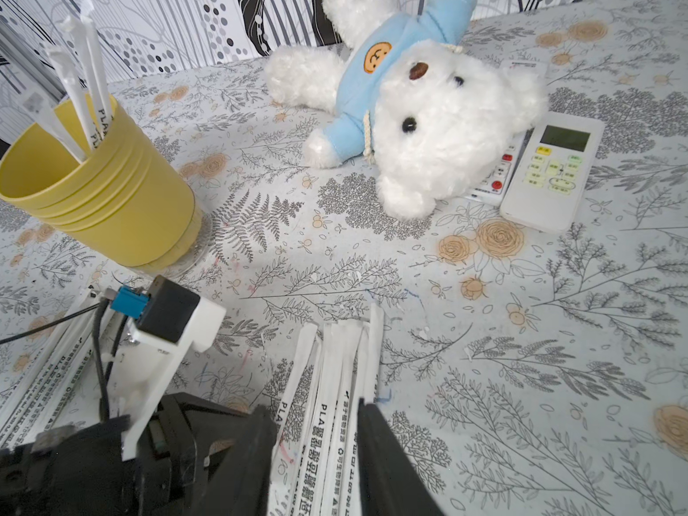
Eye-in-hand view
Which answer, left or right, is the mistaken side of the gripper where the mustard-yellow cylindrical cup sits in the camera view? right
Which one, the teddy or the white remote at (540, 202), is not the rightmost of the two? the teddy
With 12 o'clock as straight ahead, which is closer to the direction of the white remote for a viewer at the camera looking where it looks: 9 o'clock or 3 o'clock? 3 o'clock
To blur out the mustard-yellow cylindrical cup for privacy, which half of the image can stay sharp, left or right? right
If you slide a card upward over the picture from the bottom, which of the teddy or the mustard-yellow cylindrical cup disappears later? the teddy
